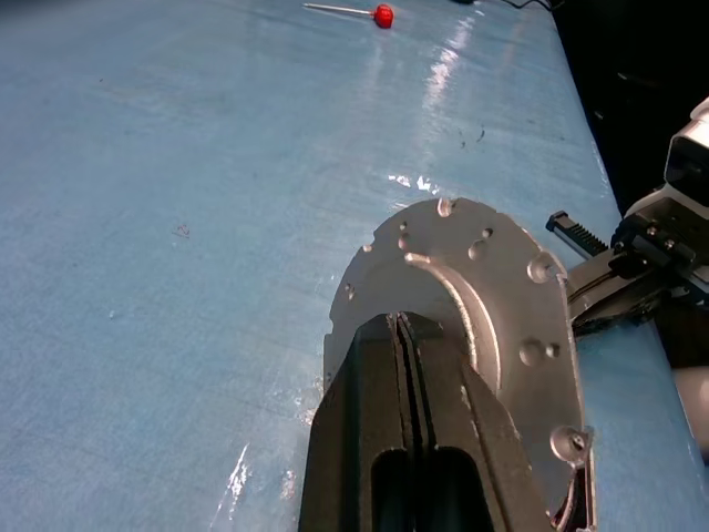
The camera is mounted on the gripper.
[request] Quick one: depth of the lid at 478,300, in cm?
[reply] Roughly 10.1 cm from the viewpoint.
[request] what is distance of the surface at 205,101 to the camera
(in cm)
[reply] Its depth is about 33.4 cm.
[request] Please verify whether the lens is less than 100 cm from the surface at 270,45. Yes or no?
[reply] Yes.
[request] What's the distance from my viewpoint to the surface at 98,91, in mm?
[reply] About 316 mm from the camera.
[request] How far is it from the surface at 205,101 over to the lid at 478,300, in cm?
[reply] It's about 30.7 cm.
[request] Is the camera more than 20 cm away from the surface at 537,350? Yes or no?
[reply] No.
